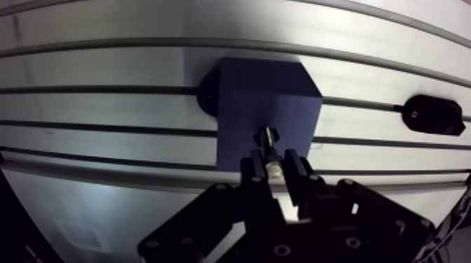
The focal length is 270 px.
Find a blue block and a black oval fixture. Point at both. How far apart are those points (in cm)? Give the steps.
Blue block: pixel (270, 98), depth ≈ 18.4 cm
Black oval fixture: pixel (434, 115), depth ≈ 24.3 cm
Difference in the image plane ≈ 21.2 cm
Depth difference = 24.3 − 18.4 = 5.9 cm
Distance = √(difference in the image plane² + depth difference²) = √(21.2² + 5.9²) = 22.0 cm
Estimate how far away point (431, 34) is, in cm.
20.6
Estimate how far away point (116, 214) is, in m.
0.362
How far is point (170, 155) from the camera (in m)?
0.307
